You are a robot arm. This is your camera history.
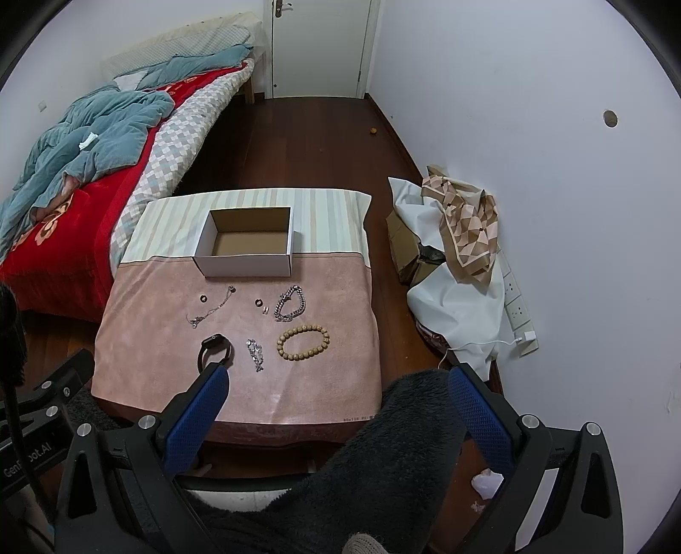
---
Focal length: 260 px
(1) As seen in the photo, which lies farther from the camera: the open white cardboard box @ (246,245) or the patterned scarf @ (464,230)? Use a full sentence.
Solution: Ranking the open white cardboard box @ (246,245) and the patterned scarf @ (464,230) by depth, the farther comes out as the patterned scarf.
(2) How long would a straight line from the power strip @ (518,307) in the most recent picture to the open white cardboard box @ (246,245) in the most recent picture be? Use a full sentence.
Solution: The straight-line distance between the power strip @ (518,307) in the most recent picture and the open white cardboard box @ (246,245) in the most recent picture is 80.6 cm.
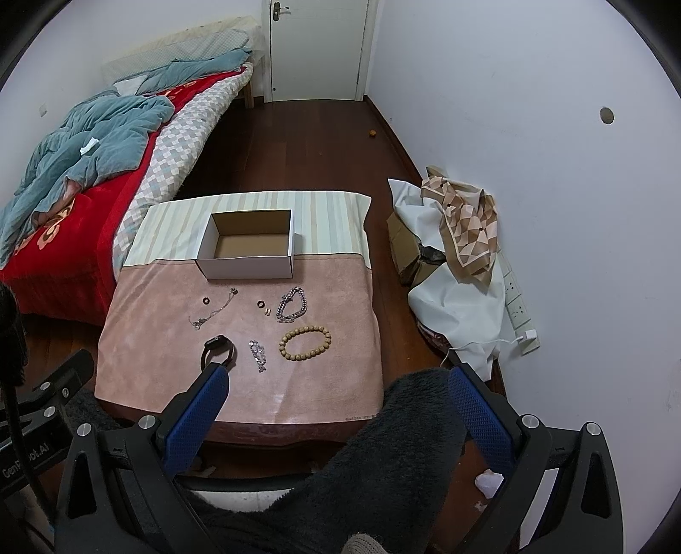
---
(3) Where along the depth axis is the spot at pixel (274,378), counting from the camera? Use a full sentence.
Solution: The camera sees the spot at pixel (274,378) at a depth of 40.2 cm.
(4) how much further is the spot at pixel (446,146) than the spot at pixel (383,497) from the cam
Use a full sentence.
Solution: Along the optical axis, the spot at pixel (446,146) lies beyond the spot at pixel (383,497) by 75.7 cm.
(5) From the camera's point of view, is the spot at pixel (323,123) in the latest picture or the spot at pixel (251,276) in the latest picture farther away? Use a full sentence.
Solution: Between the spot at pixel (251,276) in the latest picture and the spot at pixel (323,123) in the latest picture, the object deeper in the scene is the spot at pixel (323,123) in the latest picture.
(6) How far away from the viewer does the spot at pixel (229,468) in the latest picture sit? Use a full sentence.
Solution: The range from the camera to the spot at pixel (229,468) in the latest picture is 63.8 cm.
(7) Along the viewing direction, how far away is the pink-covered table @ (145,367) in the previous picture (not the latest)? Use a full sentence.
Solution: Seen from the camera, the pink-covered table @ (145,367) in the previous picture (not the latest) lies at a depth of 36.9 cm.
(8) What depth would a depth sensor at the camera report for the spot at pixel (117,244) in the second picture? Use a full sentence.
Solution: The photo places the spot at pixel (117,244) in the second picture at a depth of 47.1 cm.
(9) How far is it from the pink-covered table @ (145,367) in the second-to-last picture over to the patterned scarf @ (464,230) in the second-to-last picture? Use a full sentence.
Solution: The straight-line distance between the pink-covered table @ (145,367) in the second-to-last picture and the patterned scarf @ (464,230) in the second-to-last picture is 96.4 cm.
